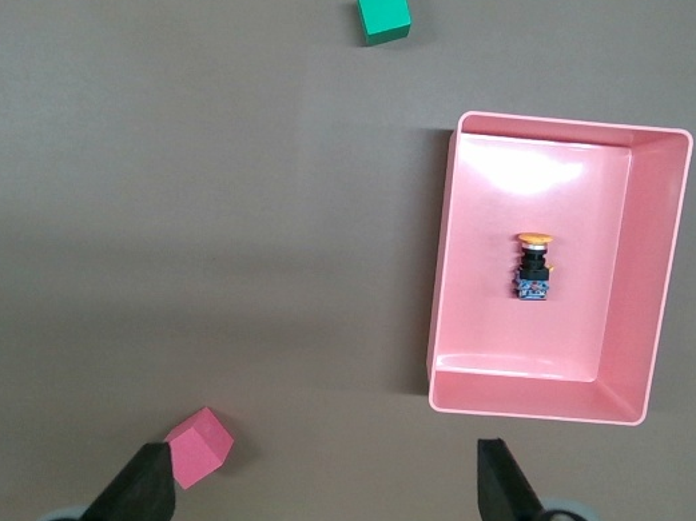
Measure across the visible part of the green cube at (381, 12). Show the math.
Real size ≈ 4.9 cm
Opposite edges: (361, 17), (407, 6)
Apparent size = √((407 − 361)² + (17 − 6)²) = 47 px
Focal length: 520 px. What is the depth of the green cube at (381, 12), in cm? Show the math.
Distance from the camera = focal length × real size / apparent size = 520 × 4.9 / 47 = 54.2 cm
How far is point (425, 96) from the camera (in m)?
0.61
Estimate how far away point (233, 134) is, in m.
0.62
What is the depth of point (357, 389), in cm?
66.8
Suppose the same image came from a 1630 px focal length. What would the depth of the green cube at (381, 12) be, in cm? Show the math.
Distance from the camera = focal length × real size / apparent size = 1630 × 4.9 / 47 = 169.9 cm
